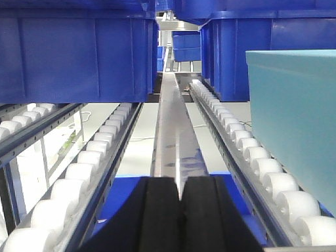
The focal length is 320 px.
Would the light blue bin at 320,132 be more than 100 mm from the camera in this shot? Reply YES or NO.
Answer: YES
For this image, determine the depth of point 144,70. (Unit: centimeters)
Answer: 61.7 cm
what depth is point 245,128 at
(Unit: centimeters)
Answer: 47.1 cm
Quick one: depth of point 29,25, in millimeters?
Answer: 571 mm
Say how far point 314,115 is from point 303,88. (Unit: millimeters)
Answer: 28 mm
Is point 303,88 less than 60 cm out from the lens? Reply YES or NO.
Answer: YES
